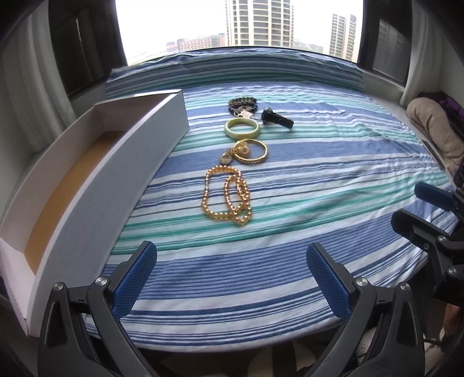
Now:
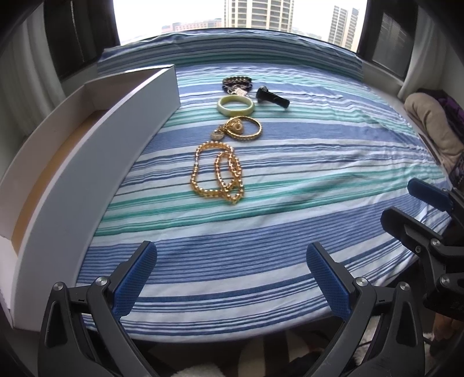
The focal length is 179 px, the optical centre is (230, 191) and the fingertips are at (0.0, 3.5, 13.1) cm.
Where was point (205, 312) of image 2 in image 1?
[215, 324]
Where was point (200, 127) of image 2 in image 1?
[209, 151]
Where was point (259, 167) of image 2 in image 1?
[265, 190]
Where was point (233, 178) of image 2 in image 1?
[241, 201]
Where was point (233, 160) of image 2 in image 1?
[241, 184]
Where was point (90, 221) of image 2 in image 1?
[106, 240]
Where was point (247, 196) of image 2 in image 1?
[254, 217]
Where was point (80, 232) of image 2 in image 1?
[98, 250]
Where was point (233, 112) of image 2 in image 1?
[239, 135]
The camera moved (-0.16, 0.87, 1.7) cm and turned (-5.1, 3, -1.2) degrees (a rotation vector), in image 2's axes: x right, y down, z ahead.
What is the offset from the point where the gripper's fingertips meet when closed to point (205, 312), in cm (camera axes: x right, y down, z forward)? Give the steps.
In image 1: (215, 324)
Lens distortion: too large to triangulate
Depth by eye ≈ 14.4 cm
Right of the camera ≈ -2.5 cm
Down from the camera ≈ 11.8 cm
From the fingertips = (right, down, depth) - fingertips = (-2.5, 11.8, 14.4) - (0.0, 3.5, 13.1) = (-2.5, 8.3, 1.3) cm
Between the fingers? no
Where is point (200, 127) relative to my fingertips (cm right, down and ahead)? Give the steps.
In image 1: (209, 151)
Lens distortion: small
Corrected for the turn = (209, 151) rotated by (5.1, -3, 1.2) degrees = (200, 133)
Disparity in y = 133 - 127 = 6 px, too small to triangulate
Depth by eye ≈ 29.6 cm
Right of the camera ≈ -5.2 cm
Down from the camera ≈ -11.1 cm
From the fingertips = (right, down, depth) - fingertips = (-5.2, -11.1, 29.6) - (0.0, 3.5, 13.1) = (-5.2, -14.6, 16.5) cm
Between the fingers? no
